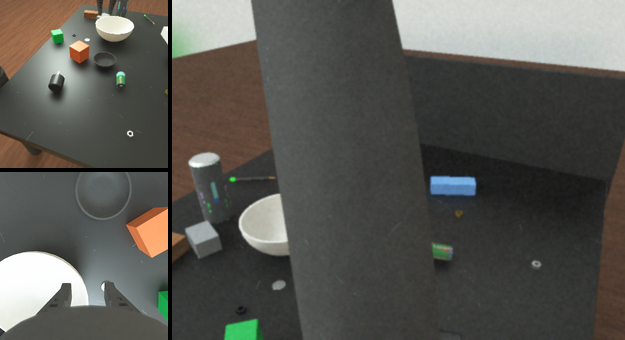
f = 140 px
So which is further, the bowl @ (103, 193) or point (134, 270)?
point (134, 270)

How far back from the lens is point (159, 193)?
~0.225 meters

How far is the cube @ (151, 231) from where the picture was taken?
~0.193 meters

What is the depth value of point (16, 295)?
~0.261 meters

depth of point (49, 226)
~0.241 meters

